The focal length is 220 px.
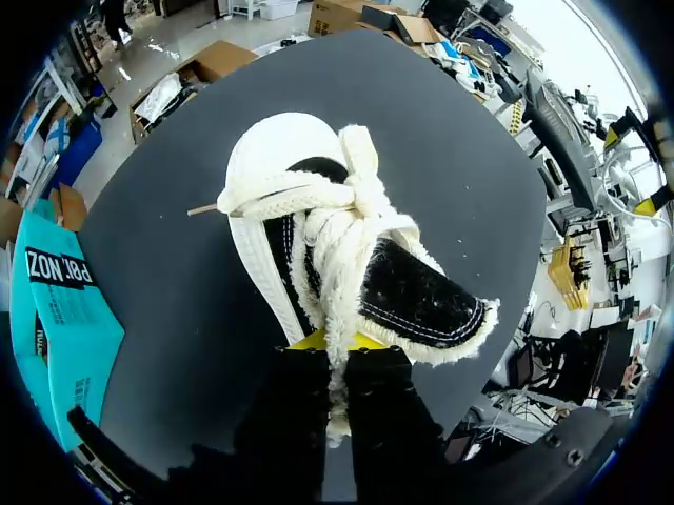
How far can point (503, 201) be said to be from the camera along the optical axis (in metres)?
0.327

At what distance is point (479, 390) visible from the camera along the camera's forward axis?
0.250 m

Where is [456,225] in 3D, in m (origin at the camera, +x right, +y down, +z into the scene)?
(0.170, -0.030, 0.290)

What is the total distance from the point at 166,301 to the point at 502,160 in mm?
631

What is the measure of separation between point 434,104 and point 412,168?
0.195 meters

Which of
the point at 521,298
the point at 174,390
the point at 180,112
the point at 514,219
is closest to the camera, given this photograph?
the point at 174,390

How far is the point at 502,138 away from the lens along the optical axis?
380mm

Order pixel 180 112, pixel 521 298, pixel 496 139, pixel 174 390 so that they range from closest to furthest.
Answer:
pixel 174 390 → pixel 180 112 → pixel 521 298 → pixel 496 139

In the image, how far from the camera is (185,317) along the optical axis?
0.666 feet

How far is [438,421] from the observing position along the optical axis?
0.230 meters

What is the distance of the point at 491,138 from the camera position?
0.365m

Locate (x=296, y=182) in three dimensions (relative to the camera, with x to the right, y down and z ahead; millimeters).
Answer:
(-19, -29, 96)

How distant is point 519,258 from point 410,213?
253 millimetres

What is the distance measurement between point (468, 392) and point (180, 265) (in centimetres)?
43.9

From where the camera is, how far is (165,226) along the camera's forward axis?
216mm

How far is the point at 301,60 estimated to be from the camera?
0.308 m

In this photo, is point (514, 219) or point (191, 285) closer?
point (191, 285)

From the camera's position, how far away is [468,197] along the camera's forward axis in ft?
1.006

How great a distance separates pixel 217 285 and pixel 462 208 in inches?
13.73

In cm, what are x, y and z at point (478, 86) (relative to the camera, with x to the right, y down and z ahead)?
(71.2, -81.7, 74.2)

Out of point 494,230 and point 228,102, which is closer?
point 228,102

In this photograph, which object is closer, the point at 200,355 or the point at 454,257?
the point at 200,355

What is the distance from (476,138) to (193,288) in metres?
0.538
